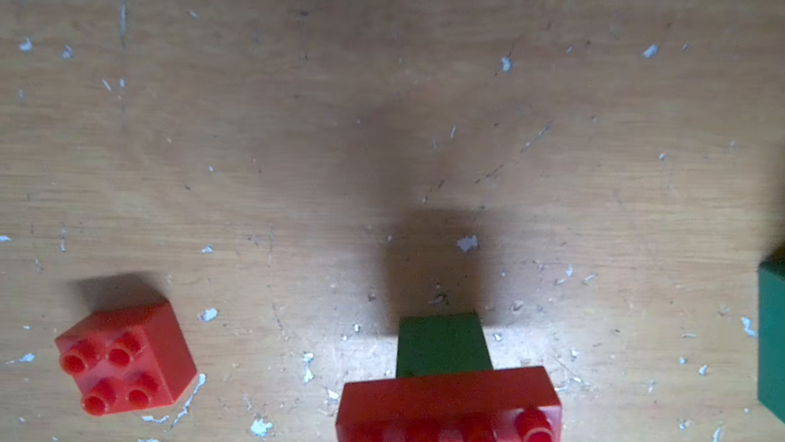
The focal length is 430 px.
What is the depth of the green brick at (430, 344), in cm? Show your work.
Actual span ≈ 3.1 cm
Edges: (397, 348), (485, 340)
Apparent span = √((485 - 397)² + (348 - 340)²) = 88 px
Distance = focal length × actual span / apparent span = 430 × 3.1 / 88 = 15.1 cm
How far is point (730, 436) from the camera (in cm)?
20.0
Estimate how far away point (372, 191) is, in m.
0.15
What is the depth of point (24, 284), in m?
0.16
